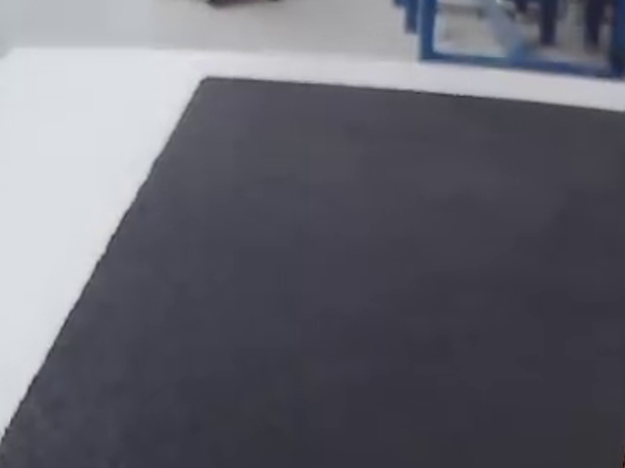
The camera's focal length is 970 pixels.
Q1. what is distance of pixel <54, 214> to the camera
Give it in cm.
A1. Looks like 67.6 cm.

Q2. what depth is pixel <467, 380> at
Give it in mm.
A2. About 505 mm from the camera.

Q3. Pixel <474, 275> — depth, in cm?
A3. Looks like 61.5 cm.

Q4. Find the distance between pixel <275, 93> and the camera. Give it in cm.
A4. Approximately 95.7 cm.

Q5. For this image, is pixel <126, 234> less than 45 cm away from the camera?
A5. No

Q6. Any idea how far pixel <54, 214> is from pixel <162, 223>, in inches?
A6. Close to 3.3 in.

